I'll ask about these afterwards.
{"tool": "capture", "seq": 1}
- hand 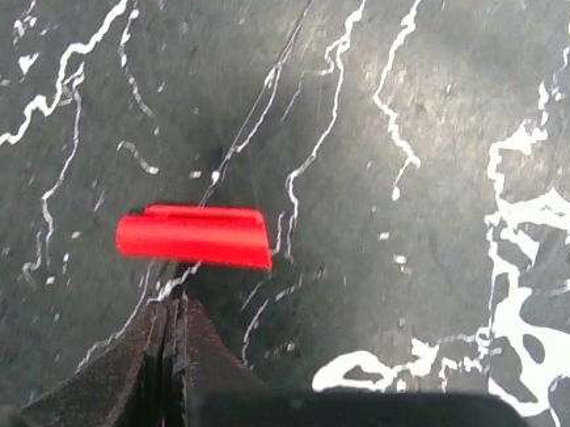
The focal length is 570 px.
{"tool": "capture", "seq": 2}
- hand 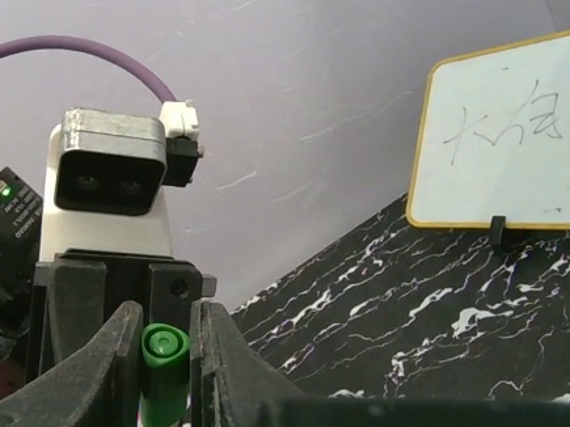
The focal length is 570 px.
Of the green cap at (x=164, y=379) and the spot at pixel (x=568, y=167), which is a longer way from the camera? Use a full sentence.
Of the green cap at (x=164, y=379) and the spot at pixel (x=568, y=167), the more distant from the viewpoint is the spot at pixel (x=568, y=167).
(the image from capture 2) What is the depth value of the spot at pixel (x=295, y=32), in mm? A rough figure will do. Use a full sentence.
The camera is separated from the spot at pixel (x=295, y=32) by 725 mm.
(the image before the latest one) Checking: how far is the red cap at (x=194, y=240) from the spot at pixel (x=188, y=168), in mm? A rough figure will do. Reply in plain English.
Straight-line distance, the red cap at (x=194, y=240) to the spot at pixel (x=188, y=168): 22 mm.
